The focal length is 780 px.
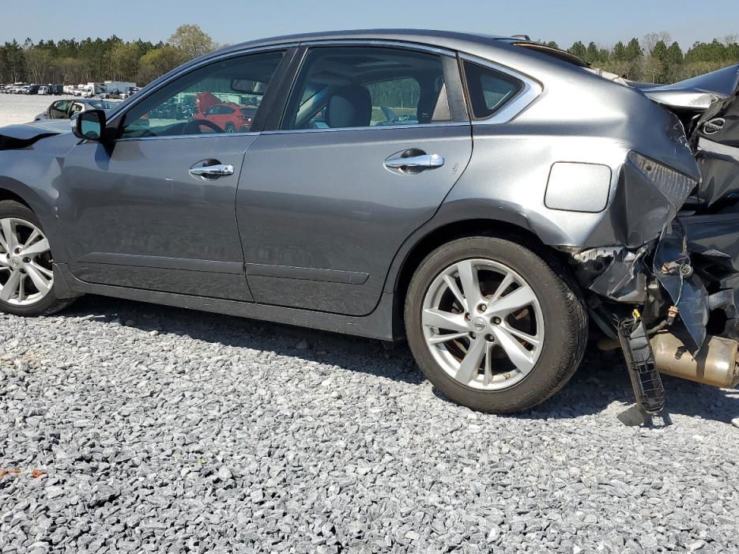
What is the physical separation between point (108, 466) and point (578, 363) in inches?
80.6

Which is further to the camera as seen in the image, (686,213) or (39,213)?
(39,213)

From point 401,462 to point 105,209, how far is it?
8.28ft

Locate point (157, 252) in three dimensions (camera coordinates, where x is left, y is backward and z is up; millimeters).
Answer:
(1231, -4529, 143)

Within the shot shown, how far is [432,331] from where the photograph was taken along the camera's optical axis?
3.75 m

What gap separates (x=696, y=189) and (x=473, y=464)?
1.69 metres

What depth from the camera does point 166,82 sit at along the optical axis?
15.1ft

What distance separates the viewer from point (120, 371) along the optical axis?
4.24 meters

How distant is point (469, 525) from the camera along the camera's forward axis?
278 cm

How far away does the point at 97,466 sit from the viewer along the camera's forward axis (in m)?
3.16

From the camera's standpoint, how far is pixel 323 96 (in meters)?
4.13

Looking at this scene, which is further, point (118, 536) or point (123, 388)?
point (123, 388)

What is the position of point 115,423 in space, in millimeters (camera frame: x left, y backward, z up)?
(1158, -3567, -667)

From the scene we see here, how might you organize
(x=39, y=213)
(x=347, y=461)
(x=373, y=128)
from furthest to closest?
1. (x=39, y=213)
2. (x=373, y=128)
3. (x=347, y=461)

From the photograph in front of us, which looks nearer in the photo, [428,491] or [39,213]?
[428,491]

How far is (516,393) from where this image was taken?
11.7 ft

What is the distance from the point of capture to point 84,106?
22.2 m

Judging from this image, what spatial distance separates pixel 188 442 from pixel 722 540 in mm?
2140

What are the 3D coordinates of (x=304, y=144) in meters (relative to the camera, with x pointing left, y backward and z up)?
(0.34, -4.04, 0.69)

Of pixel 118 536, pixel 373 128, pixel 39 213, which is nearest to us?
pixel 118 536

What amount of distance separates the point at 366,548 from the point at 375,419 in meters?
1.06

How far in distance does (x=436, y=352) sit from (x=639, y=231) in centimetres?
109

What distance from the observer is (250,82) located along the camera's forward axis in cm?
437
